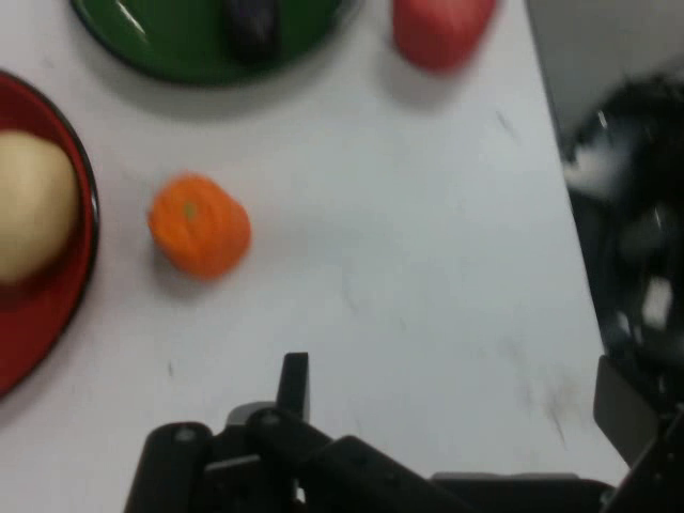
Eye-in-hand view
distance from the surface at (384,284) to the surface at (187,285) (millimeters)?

Around 131 mm

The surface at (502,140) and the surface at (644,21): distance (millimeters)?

Around 710 mm

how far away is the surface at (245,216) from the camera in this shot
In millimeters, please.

Around 427 mm

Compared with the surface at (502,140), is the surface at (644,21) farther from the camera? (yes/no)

Yes

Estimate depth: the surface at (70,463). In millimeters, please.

Around 412 mm

